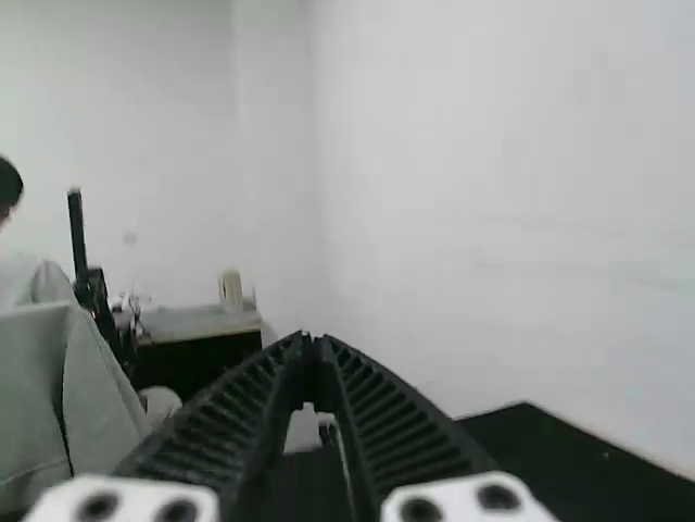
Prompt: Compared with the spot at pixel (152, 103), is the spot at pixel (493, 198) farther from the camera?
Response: no

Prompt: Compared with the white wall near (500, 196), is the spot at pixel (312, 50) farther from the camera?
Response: yes

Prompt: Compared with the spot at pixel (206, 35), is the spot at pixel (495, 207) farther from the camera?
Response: no

